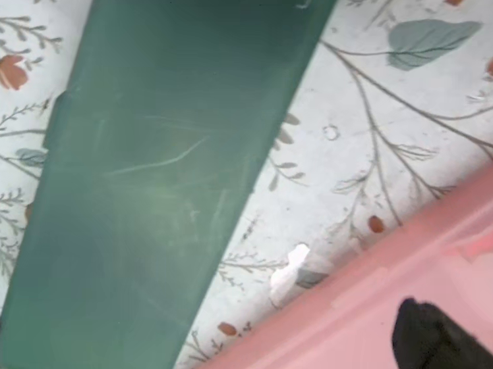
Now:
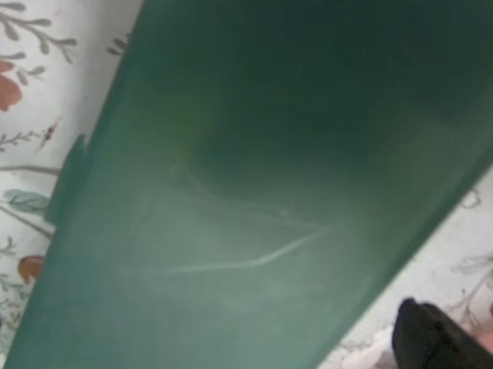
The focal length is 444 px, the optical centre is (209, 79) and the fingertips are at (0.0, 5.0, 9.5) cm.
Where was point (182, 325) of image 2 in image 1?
[130, 211]
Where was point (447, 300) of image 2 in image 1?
[335, 218]
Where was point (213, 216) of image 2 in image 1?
[142, 127]
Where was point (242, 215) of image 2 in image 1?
[159, 125]
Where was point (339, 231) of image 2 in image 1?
[220, 134]
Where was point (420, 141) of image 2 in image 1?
[255, 69]
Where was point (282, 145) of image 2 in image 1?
[176, 77]
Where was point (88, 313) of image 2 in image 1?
[71, 210]
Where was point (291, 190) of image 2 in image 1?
[188, 107]
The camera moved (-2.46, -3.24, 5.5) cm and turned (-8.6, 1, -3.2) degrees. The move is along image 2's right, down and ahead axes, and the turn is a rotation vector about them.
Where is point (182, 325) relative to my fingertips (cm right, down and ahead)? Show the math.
Match in image 1: (130, 211)
Lens distortion: small
Without the rotation = (130, 211) rotated by (8.6, -1, 3.2) degrees = (119, 137)
Parallax in y = 137 - 325 = -188 px
Pixels from centre = 137 - 79 = 58 px
Depth = (focal length × move down - pixels from centre × move ahead) / parallax = (444 × (-3.24) - 58 × 5.5) / (-188) = (-1438.56 - 319) / (-188) = -1757.56 / (-188) = 9.3 cm
Right of the camera ≈ -0.6 cm
Down from the camera ≈ 4.9 cm
Offset = (right, down, depth) - fingertips = (-0.6, 4.9, 9.3) - (0.0, 5.0, 9.5) = (-0.6, -0.1, -0.2) cm
Between the fingers? yes
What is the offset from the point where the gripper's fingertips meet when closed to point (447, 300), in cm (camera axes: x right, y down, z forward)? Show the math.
Match in image 1: (335, 218)
Lens distortion: small
Without the rotation = (335, 218) rotated by (8.6, -1, 3.2) degrees = (317, 153)
Parallax in y = 153 - 300 = -147 px
Pixels from centre = 153 - 79 = 74 px
Depth = (focal length × move down - pixels from centre × move ahead) / parallax = (444 × (-3.24) - 74 × 5.5) / (-147) = (-1438.56 - 407) / (-147) = -1845.56 / (-147) = 12.6 cm
Right of the camera ≈ 6.8 cm
Down from the camera ≈ 5.9 cm
Offset = (right, down, depth) - fingertips = (6.8, 5.9, 12.6) - (0.0, 5.0, 9.5) = (6.8, 0.9, 3.1) cm
Between the fingers? no
